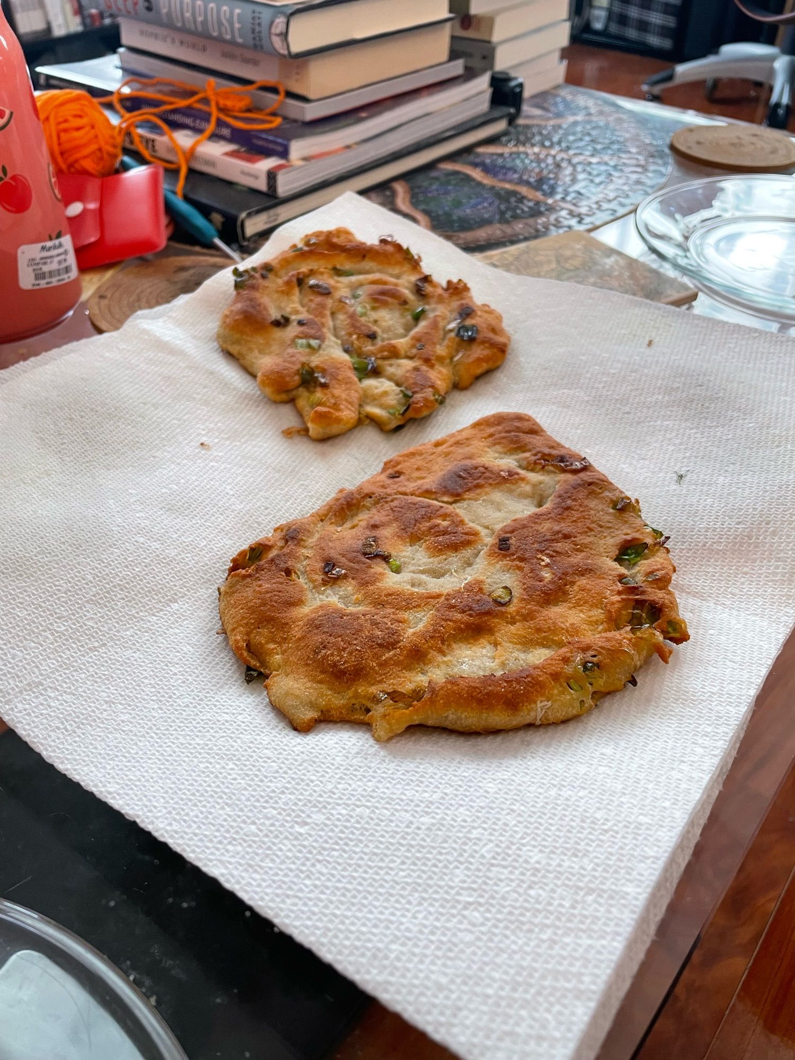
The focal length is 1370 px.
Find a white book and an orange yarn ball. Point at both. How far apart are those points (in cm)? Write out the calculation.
White book: at (268, 98), depth ≈ 76.3 cm
Orange yarn ball: at (106, 139), depth ≈ 74.1 cm
Offset across the image ≈ 9.0 cm
Depth offset = 76.3 − 74.1 = 2.2 cm
Total distance = √(offset across the image² + depth offset²) = √(9.0² + 2.2²) = 9.3 cm
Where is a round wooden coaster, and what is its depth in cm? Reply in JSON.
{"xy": [148, 286], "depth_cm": 70.5}
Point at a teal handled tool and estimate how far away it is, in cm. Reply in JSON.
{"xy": [187, 216], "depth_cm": 73.0}
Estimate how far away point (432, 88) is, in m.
0.819
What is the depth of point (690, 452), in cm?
59.6
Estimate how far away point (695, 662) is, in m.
0.517
